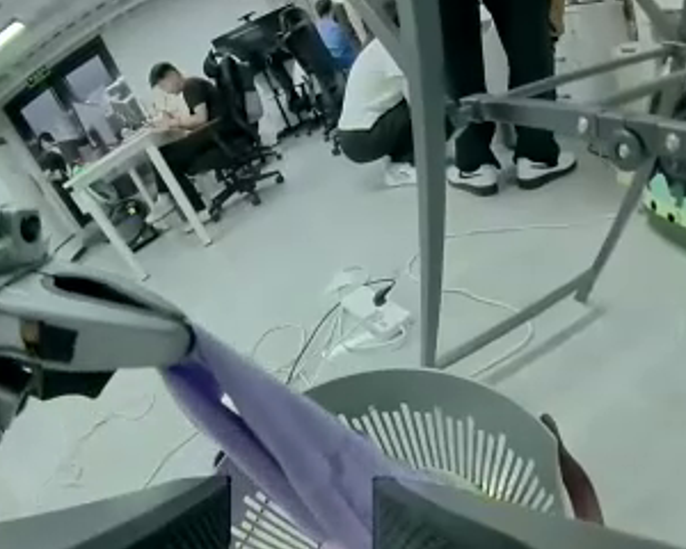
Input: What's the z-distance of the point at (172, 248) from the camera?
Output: The camera is 2.337 meters from the point at (172, 248).
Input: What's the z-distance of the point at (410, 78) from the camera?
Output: The camera is 0.233 meters from the point at (410, 78).
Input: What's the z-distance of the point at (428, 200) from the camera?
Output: The camera is 0.306 meters from the point at (428, 200).
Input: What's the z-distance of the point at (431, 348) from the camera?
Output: The camera is 0.527 meters from the point at (431, 348).
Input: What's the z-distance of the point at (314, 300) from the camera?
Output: The camera is 1.112 meters from the point at (314, 300).
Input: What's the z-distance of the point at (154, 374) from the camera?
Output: The camera is 1.081 meters from the point at (154, 374).
